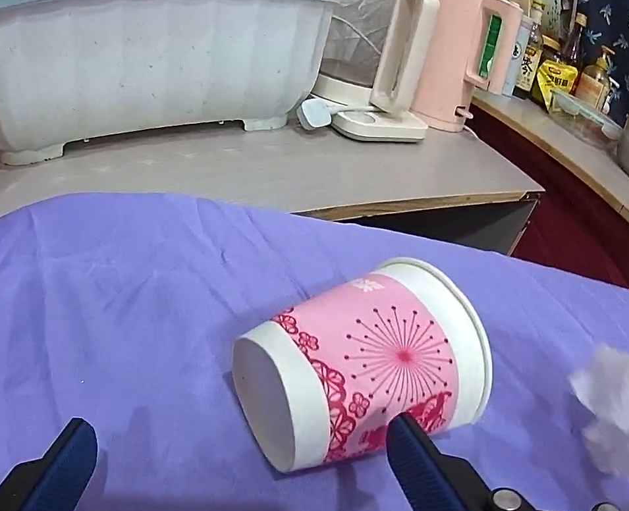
the surface at x=30, y=456 camera range	10.8 centimetres
the surface at x=158, y=270 range from camera	19.6 centimetres
which nearer the surface at x=224, y=272 or the surface at x=139, y=111	the surface at x=224, y=272
d_depth(the surface at x=392, y=91, the surface at x=133, y=180)	15.2 centimetres
the surface at x=390, y=490 camera distance	13.8 centimetres
